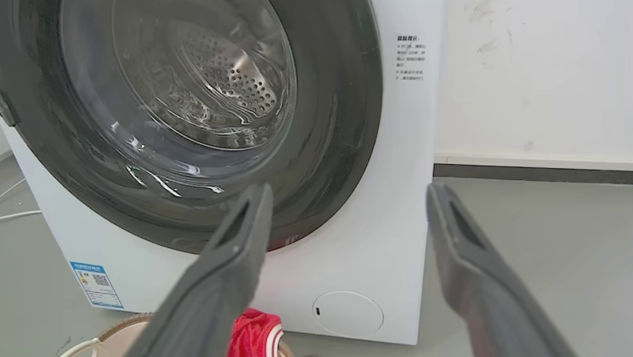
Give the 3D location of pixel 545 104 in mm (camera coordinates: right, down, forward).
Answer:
(587, -190, 972)

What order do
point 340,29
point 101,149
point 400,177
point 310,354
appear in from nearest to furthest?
1. point 340,29
2. point 400,177
3. point 101,149
4. point 310,354

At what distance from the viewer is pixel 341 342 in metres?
0.707

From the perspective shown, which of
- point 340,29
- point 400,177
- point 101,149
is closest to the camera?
point 340,29

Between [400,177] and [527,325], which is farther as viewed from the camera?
[400,177]

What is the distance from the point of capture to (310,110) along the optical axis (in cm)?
43.7

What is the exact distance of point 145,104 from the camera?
0.577 m

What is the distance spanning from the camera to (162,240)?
583mm

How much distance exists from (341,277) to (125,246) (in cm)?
35.8

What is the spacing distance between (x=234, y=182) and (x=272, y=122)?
3.74 inches

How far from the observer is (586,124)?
977mm

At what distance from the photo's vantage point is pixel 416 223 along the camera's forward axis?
51.8 cm

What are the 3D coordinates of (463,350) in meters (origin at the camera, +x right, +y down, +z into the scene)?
(0.253, 0.298, 0.670)

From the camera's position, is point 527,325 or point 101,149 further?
point 101,149

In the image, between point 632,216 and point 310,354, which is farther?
point 632,216

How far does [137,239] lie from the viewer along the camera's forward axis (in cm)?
64.6

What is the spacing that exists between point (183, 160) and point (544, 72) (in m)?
0.865

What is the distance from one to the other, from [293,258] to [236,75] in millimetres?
275

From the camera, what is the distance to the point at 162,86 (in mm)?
556

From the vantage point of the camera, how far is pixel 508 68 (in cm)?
94.6

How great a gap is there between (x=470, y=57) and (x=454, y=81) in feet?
0.225

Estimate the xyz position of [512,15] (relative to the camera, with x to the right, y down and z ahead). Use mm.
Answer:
(457, -381, 885)
